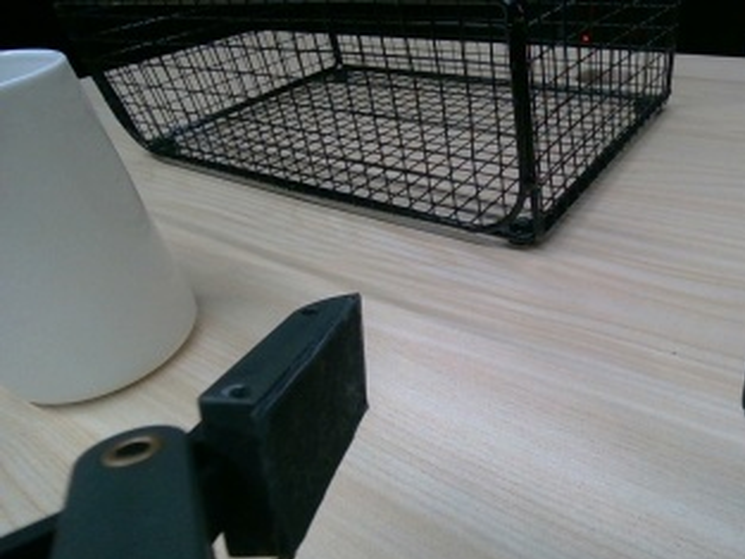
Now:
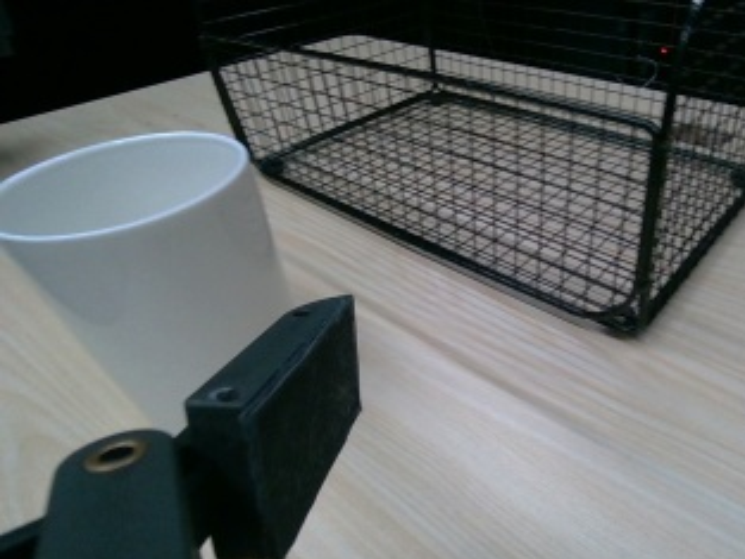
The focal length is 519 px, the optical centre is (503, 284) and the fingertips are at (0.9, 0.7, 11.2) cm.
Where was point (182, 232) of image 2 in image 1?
out of view
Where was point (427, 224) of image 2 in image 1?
[323, 175]
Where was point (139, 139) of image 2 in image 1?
out of view
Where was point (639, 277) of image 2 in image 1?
[523, 188]
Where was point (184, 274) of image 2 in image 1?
out of view
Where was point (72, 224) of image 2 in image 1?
out of view
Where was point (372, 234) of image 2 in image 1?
[269, 193]
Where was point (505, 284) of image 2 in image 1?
[403, 215]
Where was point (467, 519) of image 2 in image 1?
[372, 433]
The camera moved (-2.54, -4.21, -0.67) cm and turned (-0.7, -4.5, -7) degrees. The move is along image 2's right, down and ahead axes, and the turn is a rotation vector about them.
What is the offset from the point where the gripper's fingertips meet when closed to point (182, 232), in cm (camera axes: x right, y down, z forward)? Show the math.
In image 1: out of view, so can't triangulate
Depth ≈ 14.5 cm
Right of the camera = (x − centre x) × depth / focal length = (182 − 503) × 14.5 / 519 = -9.0 cm
Down from the camera = (y − centre y) × depth / focal length = (232 − 284) × 14.5 / 519 = -1.5 cm
Offset = (right, down, depth) − fingertips = (-9.0, -1.5, 14.5) − (0.9, 0.7, 11.2) = (-9.9, -2.2, 3.3) cm
If I closed now, would that point be between the fingertips? no
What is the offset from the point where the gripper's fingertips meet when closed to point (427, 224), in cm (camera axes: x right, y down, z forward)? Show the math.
In image 1: (323, 175)
Lens distortion: small
With the camera's turn undone = (323, 175) rotated by (0.7, 4.5, 7) degrees = (382, 153)
Disparity in y = 153 − 224 = -71 px
Pixels from centre = 153 − 284 = -131 px
Depth = (focal length × move down − pixels from centre × move ahead) / disparity = (519 × (-4.21) − (-131) × (-0.67)) / (-71) = (-2184.99 − 87.77) / (-71) = -2272.76 / (-71) = 32.0 cm
Right of the camera = (x − centre x) × depth / focal length = (427 − 503) × 32.0 / 519 = -4.7 cm
Down from the camera = (y − centre y) × depth / focal length = (224 − 284) × 32.0 / 519 = -3.7 cm
Offset = (right, down, depth) − fingertips = (-4.7, -3.7, 32.0) − (0.9, 0.7, 11.2) = (-5.6, -4.4, 20.8) cm
If I closed now, would that point be between the fingertips? no
